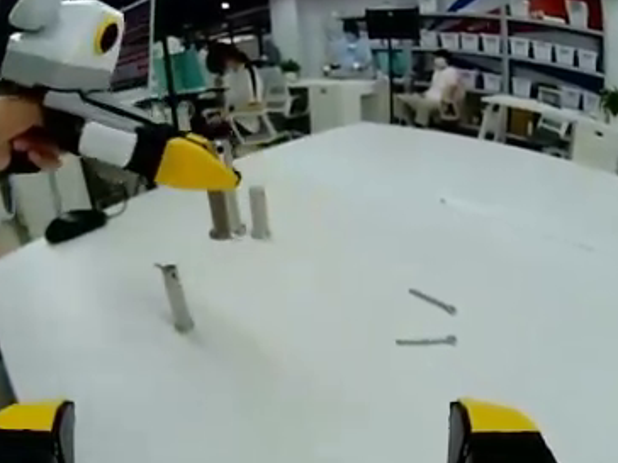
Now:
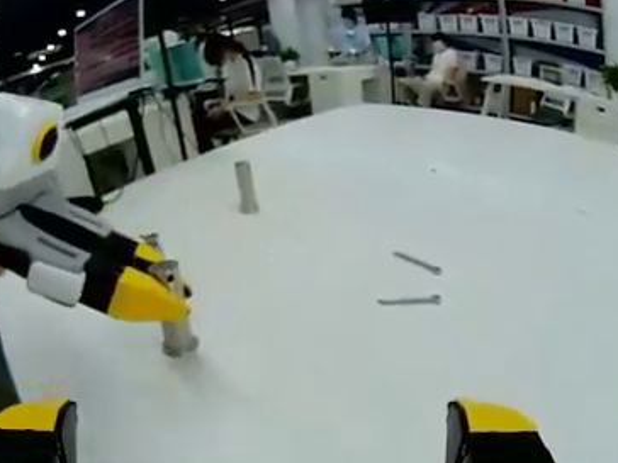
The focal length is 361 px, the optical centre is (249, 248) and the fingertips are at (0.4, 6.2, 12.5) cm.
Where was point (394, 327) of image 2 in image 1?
[409, 365]
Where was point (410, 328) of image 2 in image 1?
[425, 366]
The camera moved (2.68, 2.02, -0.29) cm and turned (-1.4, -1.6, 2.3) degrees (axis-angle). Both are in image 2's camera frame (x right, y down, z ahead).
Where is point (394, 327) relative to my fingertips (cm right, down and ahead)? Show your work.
In image 1: (409, 365)
Lens distortion: too large to triangulate
Estimated depth ≈ 24.6 cm
Right of the camera ≈ 10.6 cm
Down from the camera ≈ 5.9 cm
Offset = (right, down, depth) - fingertips = (10.6, 5.9, 24.6) - (0.4, 6.2, 12.5) = (10.2, -0.3, 12.1) cm
Between the fingers? no
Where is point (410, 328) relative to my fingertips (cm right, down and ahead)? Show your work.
In image 1: (425, 366)
Lens distortion: too large to triangulate
Estimated depth ≈ 24.2 cm
Right of the camera ≈ 11.8 cm
Down from the camera ≈ 5.9 cm
Offset = (right, down, depth) - fingertips = (11.8, 5.9, 24.2) - (0.4, 6.2, 12.5) = (11.4, -0.3, 11.7) cm
Between the fingers? no
